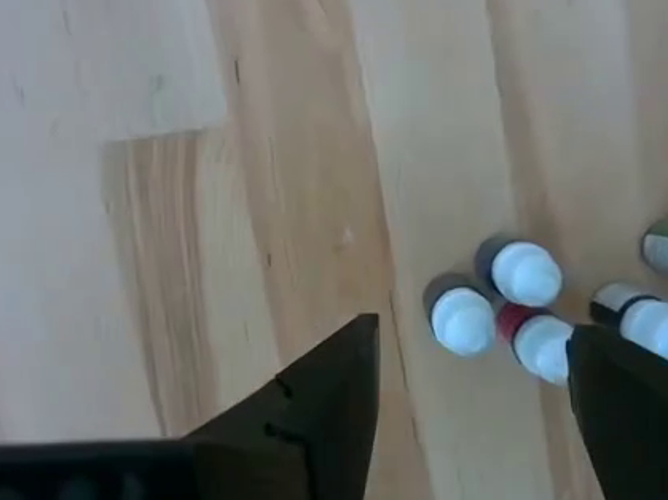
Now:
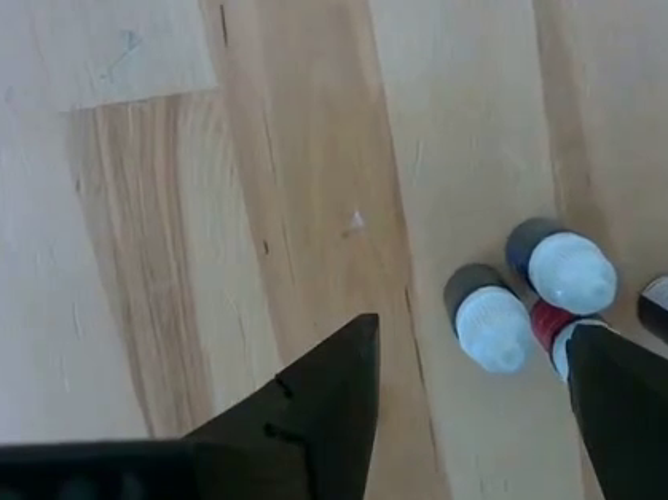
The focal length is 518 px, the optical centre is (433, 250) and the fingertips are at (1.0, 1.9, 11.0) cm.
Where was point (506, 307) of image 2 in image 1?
[473, 304]
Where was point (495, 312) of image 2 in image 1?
[464, 309]
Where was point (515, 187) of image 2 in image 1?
[483, 207]
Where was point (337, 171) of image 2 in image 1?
[331, 194]
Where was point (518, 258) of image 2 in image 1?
[484, 265]
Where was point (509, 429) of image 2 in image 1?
[482, 418]
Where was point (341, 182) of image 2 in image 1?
[335, 204]
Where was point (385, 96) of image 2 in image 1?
[371, 130]
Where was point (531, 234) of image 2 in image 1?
[494, 245]
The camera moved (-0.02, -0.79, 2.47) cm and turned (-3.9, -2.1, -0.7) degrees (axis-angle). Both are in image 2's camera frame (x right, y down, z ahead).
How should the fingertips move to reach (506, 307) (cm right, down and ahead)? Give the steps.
In image 1: (473, 304)
Lens distortion: small
With the camera's turn undone = (473, 304) rotated by (3.9, 2.1, 0.7) degrees = (491, 269)
Disparity in y = 269 - 307 = -38 px
Pixels from centre = 269 - 250 = 19 px
Depth = (focal length × move down - pixels from centre × move ahead) / disparity = (518 × (-0.79) - 19 × 2.47) / (-38) = (-409.22 - 46.93) / (-38) = -456.15 / (-38) = 12.0 cm
Right of the camera = (x - centre x) × depth / focal length = (506 - 433) × 12.0 / 518 = 1.7 cm
Down from the camera = (y - centre y) × depth / focal length = (307 - 250) × 12.0 / 518 = 1.3 cm
Offset = (right, down, depth) - fingertips = (1.7, 1.3, 12.0) - (1.0, 1.9, 11.0) = (0.7, -0.6, 1.0) cm
Between the fingers? maybe
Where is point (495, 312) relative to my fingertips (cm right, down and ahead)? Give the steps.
In image 1: (464, 309)
Lens distortion: small
With the camera's turn undone = (464, 309) rotated by (3.9, 2.1, 0.7) degrees = (482, 274)
Disparity in y = 274 - 312 = -38 px
Pixels from centre = 274 - 250 = 24 px
Depth = (focal length × move down - pixels from centre × move ahead) / disparity = (518 × (-0.79) - 24 × 2.47) / (-38) = (-409.22 - 59.28) / (-38) = -468.5 / (-38) = 12.3 cm
Right of the camera = (x - centre x) × depth / focal length = (495 - 433) × 12.3 / 518 = 1.5 cm
Down from the camera = (y - centre y) × depth / focal length = (312 - 250) × 12.3 / 518 = 1.5 cm
Offset = (right, down, depth) - fingertips = (1.5, 1.5, 12.3) - (1.0, 1.9, 11.0) = (0.5, -0.4, 1.3) cm
Between the fingers? maybe
